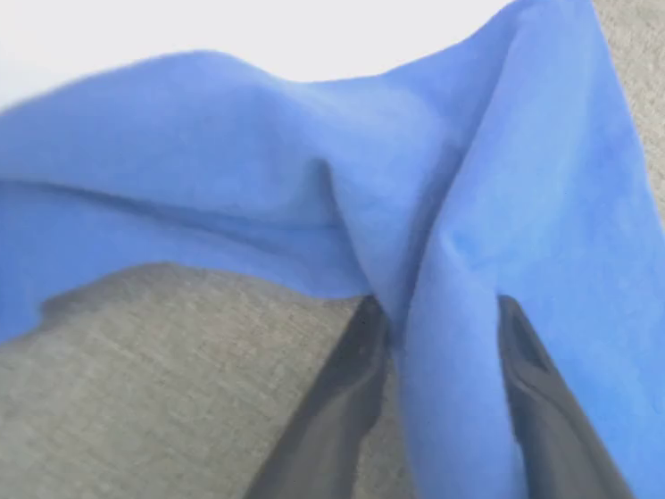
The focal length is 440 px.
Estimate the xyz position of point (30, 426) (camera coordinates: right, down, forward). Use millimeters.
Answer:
(-60, 36, 99)

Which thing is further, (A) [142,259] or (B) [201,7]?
(B) [201,7]

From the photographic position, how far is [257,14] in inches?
4.40

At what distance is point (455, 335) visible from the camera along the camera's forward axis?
77mm

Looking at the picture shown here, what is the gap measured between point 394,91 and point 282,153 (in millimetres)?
36

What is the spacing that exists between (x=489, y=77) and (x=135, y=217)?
81mm

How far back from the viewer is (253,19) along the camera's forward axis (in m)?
0.112

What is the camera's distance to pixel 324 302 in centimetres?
10.2

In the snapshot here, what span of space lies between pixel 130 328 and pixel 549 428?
85 mm

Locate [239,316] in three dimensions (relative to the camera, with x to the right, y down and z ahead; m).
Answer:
(-0.020, 0.015, 0.102)

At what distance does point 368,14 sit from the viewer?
0.113m

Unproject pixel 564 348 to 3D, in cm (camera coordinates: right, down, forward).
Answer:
(5.4, 2.3, 9.5)

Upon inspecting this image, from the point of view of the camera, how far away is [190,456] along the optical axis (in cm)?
9.9

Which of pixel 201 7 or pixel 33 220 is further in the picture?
pixel 201 7

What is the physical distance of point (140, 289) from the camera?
10.3cm

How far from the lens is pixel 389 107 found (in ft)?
0.321

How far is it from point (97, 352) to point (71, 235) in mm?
27

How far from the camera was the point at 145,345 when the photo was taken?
101 millimetres

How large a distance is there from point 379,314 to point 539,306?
1.49 inches
